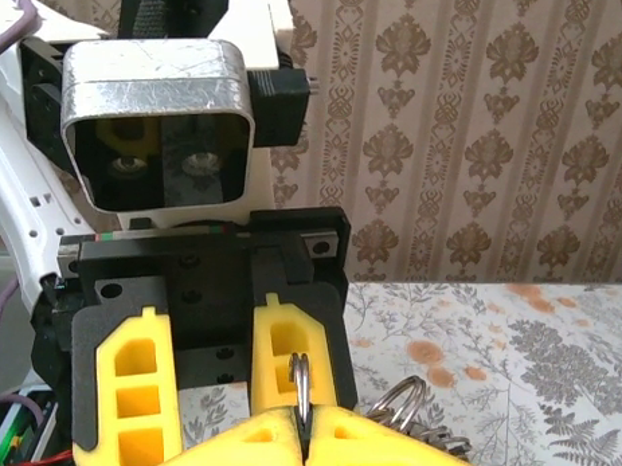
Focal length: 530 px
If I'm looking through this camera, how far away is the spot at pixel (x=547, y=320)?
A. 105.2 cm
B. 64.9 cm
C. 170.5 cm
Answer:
B.
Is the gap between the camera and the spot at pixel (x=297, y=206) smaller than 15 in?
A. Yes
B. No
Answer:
B.
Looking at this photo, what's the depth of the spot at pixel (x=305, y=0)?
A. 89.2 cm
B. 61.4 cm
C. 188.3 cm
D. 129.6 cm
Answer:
B.
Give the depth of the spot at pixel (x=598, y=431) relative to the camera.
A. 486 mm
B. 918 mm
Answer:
A.
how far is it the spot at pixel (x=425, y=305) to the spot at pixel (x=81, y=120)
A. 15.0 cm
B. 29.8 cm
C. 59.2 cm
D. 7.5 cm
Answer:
C.
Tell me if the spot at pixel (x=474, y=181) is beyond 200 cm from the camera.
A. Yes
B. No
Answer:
B.
